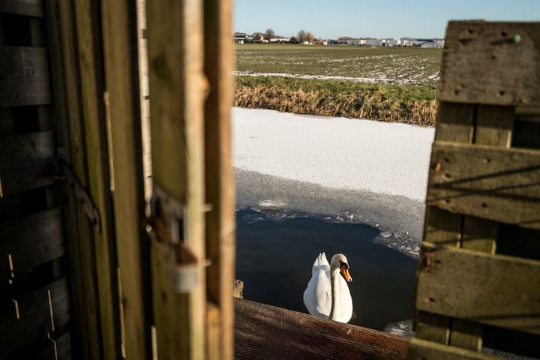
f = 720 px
Q: Planning a pinch grasp: is the weathered wooden plank at pixel (442, 219) narrower than the 0.13m finger gap?
A: Yes
Q: What distance separates the weathered wooden plank at pixel (442, 219) from the camera, in meters?
A: 1.28m
